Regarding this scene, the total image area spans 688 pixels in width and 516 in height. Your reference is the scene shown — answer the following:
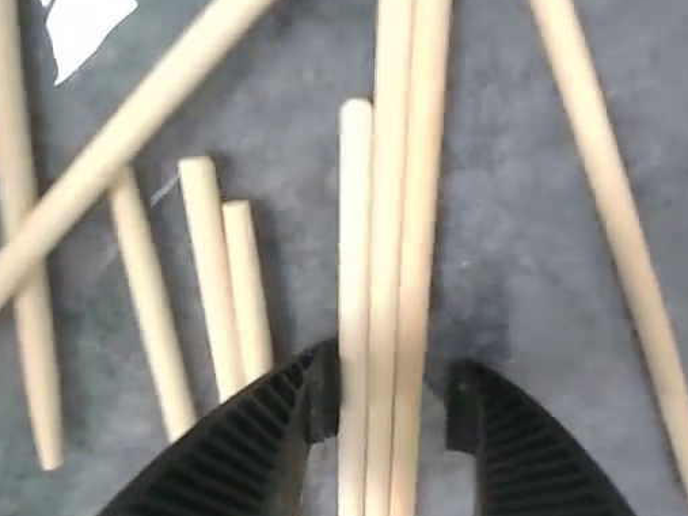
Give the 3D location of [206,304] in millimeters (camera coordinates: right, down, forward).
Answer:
(-24, 8, 111)

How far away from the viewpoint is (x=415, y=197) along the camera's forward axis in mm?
100

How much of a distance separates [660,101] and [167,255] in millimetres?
87

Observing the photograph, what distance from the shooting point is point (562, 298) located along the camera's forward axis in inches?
4.36

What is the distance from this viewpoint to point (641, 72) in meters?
0.10

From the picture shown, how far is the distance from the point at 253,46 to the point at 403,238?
39 millimetres

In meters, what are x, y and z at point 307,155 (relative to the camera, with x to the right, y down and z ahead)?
(-0.006, -0.017, 0.103)

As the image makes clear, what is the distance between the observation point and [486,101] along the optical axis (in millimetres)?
98

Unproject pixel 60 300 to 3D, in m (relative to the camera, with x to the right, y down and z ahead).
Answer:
(-0.051, 0.008, 0.116)

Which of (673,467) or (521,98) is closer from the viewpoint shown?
(521,98)

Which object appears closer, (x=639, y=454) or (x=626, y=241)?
(x=626, y=241)

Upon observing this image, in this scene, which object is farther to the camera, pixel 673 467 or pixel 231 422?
pixel 673 467

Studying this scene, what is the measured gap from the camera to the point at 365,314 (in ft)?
0.36

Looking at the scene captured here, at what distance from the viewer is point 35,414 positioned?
12.3 centimetres

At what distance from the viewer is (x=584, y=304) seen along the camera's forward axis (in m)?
0.11

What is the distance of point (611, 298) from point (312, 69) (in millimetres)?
67

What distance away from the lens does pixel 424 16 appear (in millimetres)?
91

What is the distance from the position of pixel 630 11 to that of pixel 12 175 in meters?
0.10

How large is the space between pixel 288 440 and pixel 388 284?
3.1cm

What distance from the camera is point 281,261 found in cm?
11.1

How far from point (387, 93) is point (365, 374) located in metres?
0.05
